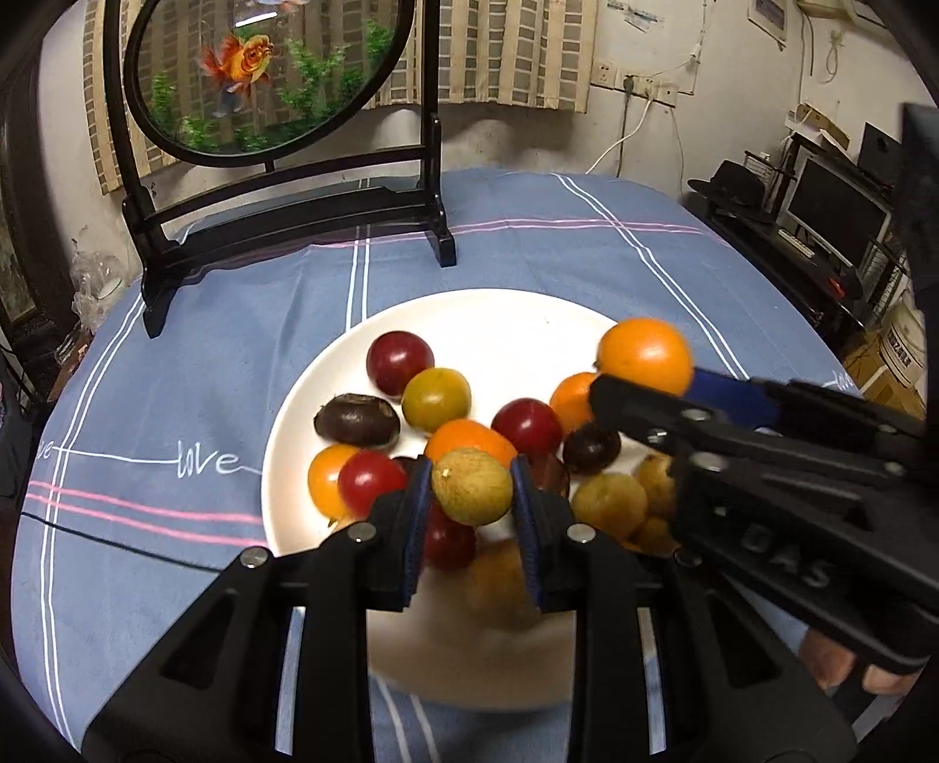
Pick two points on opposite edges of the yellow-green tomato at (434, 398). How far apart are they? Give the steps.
True size ≈ 4.0 cm
Edges: (403, 414), (468, 382)
Size in pixels = √((468 - 403)² + (414 - 382)²) = 72 px
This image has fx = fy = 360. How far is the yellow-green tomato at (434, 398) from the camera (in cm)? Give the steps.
Distance from the camera = focal length × true size / size in pixels = 360 × 4.0 / 72 = 20.0 cm
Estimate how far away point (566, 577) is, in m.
0.066
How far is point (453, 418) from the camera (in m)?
0.194
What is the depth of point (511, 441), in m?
0.176
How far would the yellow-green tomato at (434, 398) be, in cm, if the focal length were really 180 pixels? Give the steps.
Distance from the camera = focal length × true size / size in pixels = 180 × 4.0 / 72 = 10.0 cm
